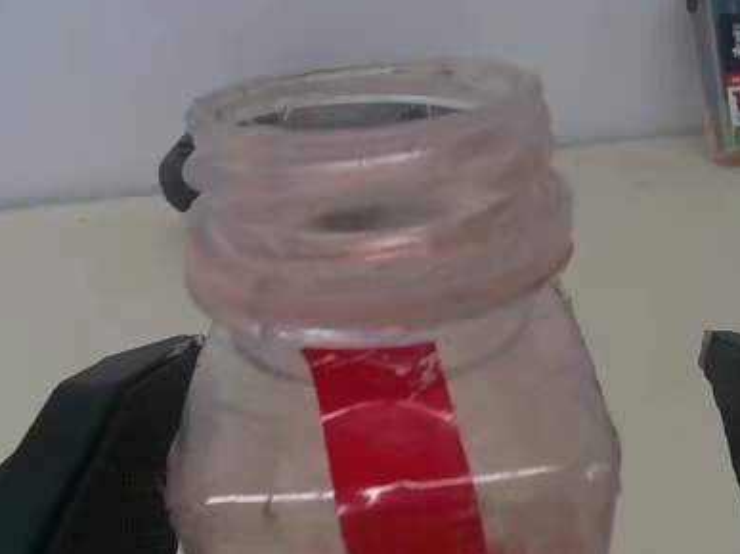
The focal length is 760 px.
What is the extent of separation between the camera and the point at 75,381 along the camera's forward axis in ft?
0.26

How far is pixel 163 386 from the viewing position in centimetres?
8.4

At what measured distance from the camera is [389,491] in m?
0.07

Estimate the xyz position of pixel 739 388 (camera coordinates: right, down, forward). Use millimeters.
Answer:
(46, 14, 92)

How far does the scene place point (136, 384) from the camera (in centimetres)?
7.9

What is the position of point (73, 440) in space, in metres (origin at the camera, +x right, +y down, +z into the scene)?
(-0.027, 0.015, 0.070)

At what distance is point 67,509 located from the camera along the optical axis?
6.4cm

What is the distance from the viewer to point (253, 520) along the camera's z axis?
7.6cm

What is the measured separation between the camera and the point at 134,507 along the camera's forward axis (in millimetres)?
75

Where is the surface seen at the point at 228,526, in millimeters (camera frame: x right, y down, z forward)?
(-14, 25, 77)

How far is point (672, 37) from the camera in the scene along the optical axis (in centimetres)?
56.6

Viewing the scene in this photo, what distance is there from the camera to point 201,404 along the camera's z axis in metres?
0.09
